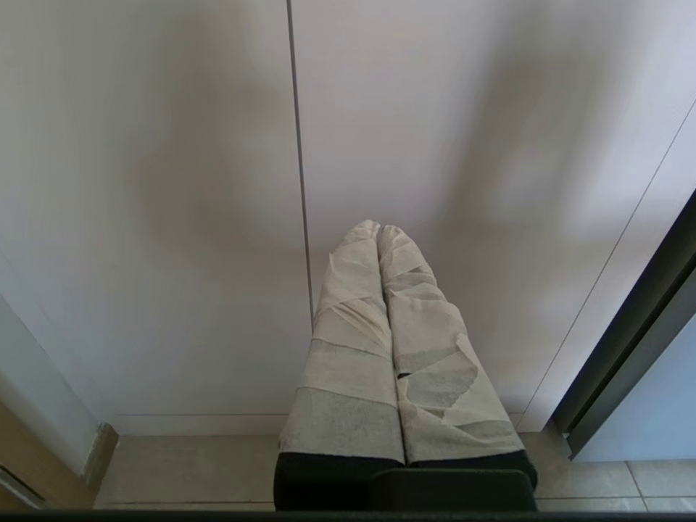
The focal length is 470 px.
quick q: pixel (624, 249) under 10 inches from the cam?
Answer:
no
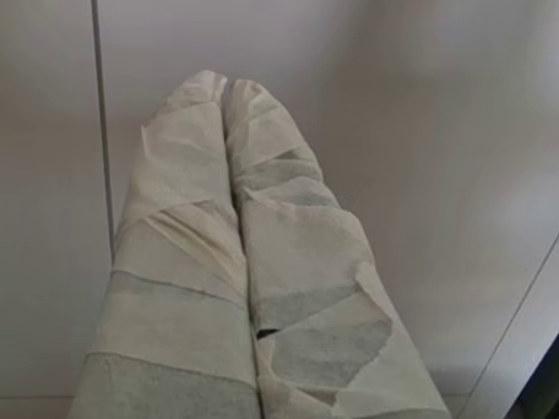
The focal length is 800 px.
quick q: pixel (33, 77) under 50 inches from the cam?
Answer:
yes
